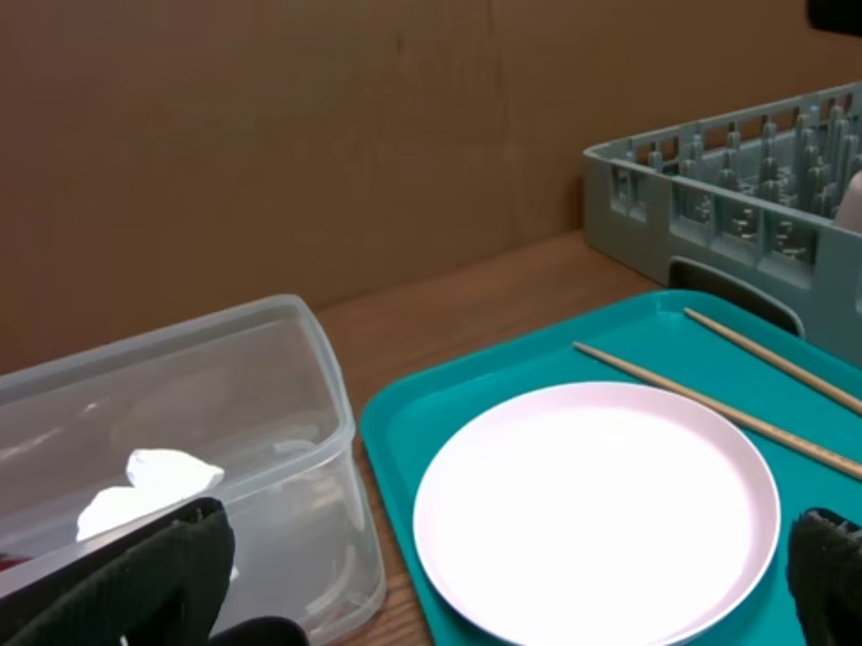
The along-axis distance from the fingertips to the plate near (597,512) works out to 167 millimeters.
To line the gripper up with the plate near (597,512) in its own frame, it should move 45 millimeters to the right and 157 millimeters down.
